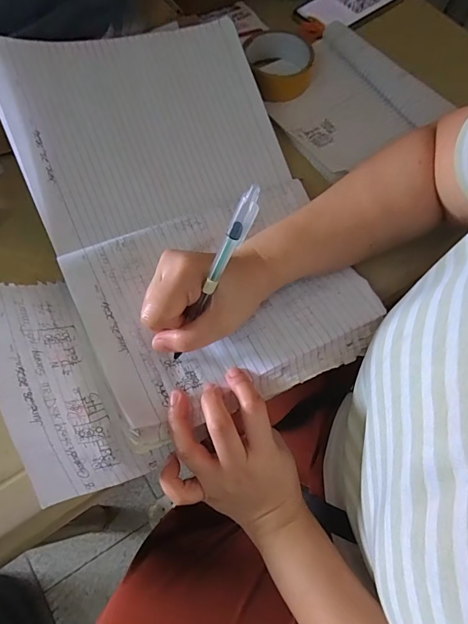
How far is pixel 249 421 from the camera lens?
0.970ft

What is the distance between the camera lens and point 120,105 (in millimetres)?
395

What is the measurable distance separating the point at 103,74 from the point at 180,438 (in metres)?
0.34

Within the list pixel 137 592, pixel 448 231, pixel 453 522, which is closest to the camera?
pixel 453 522

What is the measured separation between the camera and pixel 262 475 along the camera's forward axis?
29.6 centimetres

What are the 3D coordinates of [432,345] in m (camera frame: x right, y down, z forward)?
(0.122, 0.022, 0.246)

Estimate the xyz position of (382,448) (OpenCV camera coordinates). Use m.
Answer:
(0.100, 0.093, 0.261)

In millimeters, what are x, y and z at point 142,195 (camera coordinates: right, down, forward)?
(-90, -111, 395)

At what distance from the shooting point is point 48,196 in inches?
14.23

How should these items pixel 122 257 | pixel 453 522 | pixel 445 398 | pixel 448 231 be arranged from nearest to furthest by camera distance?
pixel 453 522
pixel 445 398
pixel 122 257
pixel 448 231

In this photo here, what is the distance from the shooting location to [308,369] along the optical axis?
334 mm

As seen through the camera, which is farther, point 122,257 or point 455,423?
point 122,257

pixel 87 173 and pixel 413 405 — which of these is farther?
pixel 87 173

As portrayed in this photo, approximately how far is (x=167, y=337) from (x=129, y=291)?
0.07 metres

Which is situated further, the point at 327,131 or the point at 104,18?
the point at 327,131

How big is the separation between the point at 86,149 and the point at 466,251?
32.9 cm

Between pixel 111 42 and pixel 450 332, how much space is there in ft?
1.29

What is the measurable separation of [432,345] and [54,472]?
0.26 m

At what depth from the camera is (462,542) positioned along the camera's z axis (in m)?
0.19

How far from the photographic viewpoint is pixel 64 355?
33.0 centimetres

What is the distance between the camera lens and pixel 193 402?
32.1cm

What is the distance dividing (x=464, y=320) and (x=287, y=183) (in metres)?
0.25

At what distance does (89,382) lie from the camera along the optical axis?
0.32m
